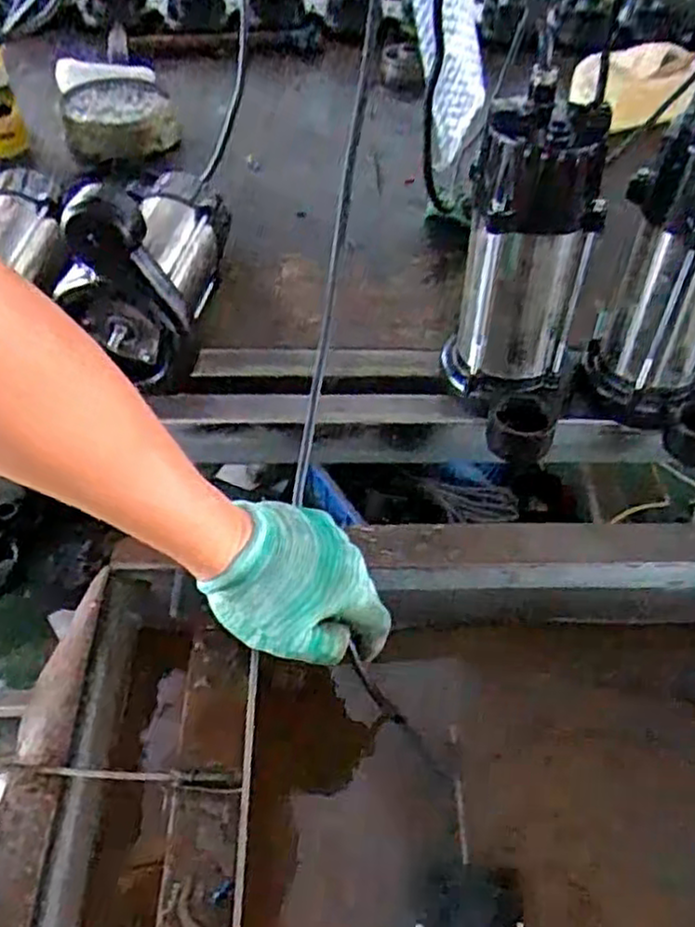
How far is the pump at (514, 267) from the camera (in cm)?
59.7
